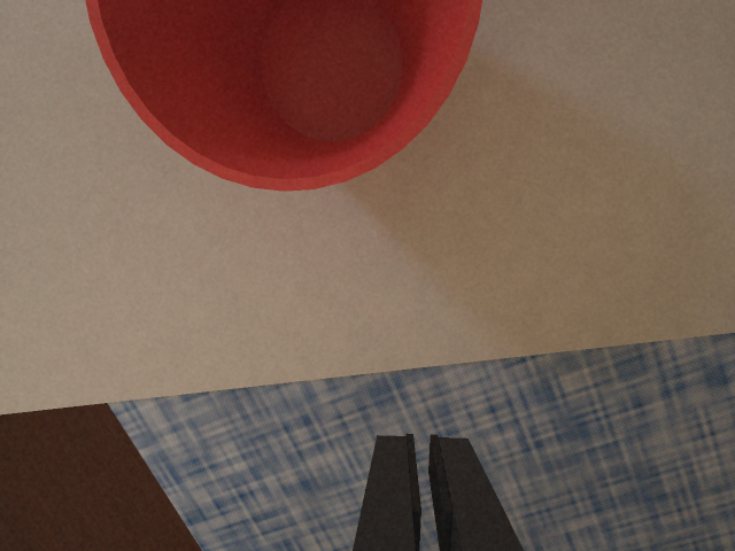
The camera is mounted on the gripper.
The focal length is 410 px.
Operator: which way in the cam pic up or down so the jaws face point x=712, y=194
Robot: up
Operator: How would the gripper need to translate, in its own coordinates, for its tips to touch the cup, in inches?
Robot: 2.0 left; 4.1 up; 3.7 forward
Operator: What lateral offset do the fingertips have to make up to be aligned with point x=561, y=253, in inches?
Robot: 2.7 right
Operator: From the tips of the fingers, how far forward along the approach axis is point x=713, y=152, in inches? Digits only.
Robot: 3.7
Operator: which direction should the robot hand go, and how much, to face point x=713, y=152 straight on
[inches]
Robot: 5.0 right; 3.0 up
Operator: Exercise: find the lateral displacement from the fingertips to point x=712, y=194. [inches]
Robot: 5.1 right
